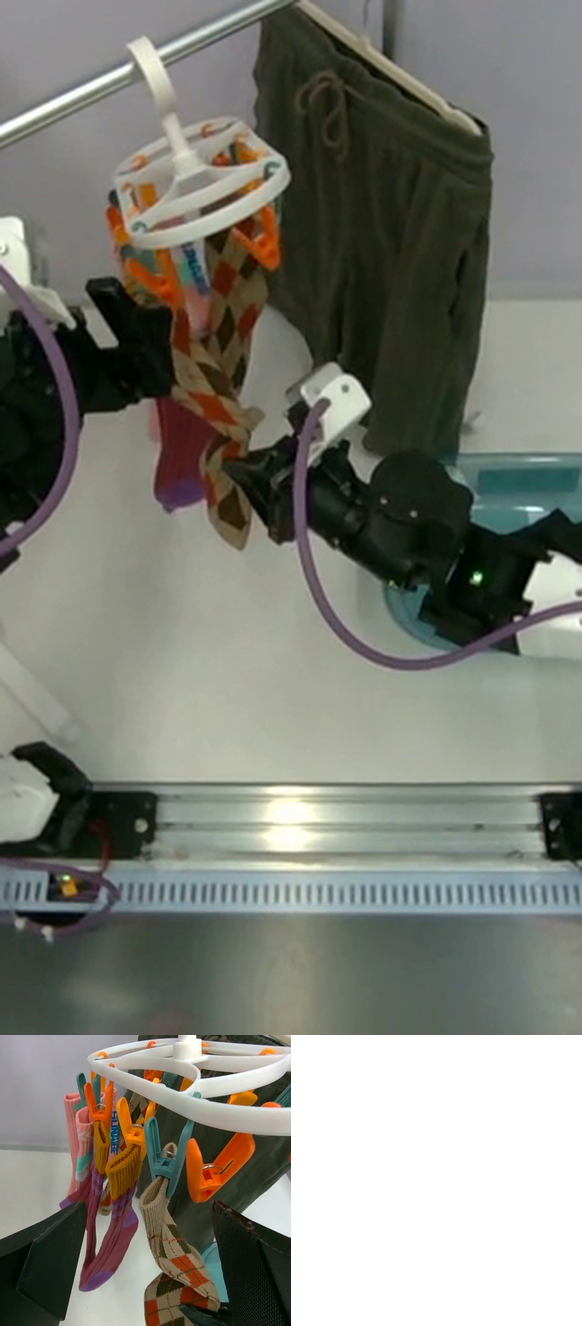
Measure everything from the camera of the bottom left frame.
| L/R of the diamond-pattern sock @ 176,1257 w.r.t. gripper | Right. |
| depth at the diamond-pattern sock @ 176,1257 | 22.2 cm. |
